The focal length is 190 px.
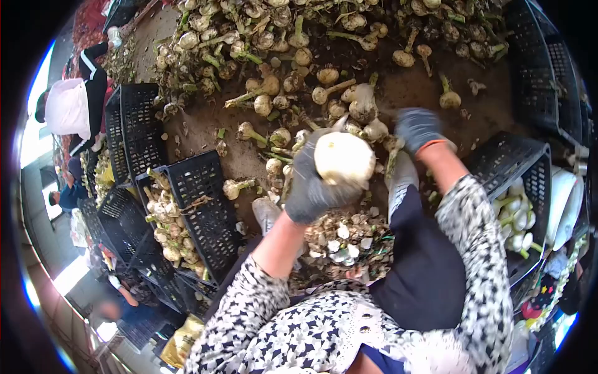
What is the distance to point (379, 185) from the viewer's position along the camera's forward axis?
1.729 feet

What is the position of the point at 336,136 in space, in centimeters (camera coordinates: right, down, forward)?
(2.7, -5.8, 20.8)

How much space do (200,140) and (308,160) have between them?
623 millimetres

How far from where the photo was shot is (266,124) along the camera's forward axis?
1.821 feet

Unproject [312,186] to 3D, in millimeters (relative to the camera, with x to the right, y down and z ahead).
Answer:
(1, -3, 204)

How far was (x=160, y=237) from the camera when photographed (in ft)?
1.690

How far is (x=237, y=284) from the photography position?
261mm

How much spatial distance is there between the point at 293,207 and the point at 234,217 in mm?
538

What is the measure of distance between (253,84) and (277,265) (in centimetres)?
45.8

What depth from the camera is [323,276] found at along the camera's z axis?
692mm

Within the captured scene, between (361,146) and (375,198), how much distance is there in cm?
38.1

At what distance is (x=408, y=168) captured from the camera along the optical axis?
46.1cm

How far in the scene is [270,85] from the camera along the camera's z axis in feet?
1.463

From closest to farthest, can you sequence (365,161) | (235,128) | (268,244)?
(365,161) < (268,244) < (235,128)

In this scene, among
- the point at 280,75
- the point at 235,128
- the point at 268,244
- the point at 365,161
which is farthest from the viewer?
the point at 235,128

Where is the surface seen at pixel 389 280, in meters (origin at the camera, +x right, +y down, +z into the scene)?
(0.117, 0.139, 0.247)

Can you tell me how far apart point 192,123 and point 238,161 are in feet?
0.928

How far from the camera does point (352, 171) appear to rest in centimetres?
19.2

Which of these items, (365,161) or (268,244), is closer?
(365,161)

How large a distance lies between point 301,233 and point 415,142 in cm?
26.1

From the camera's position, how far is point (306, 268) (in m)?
0.728

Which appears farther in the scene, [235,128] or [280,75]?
[235,128]
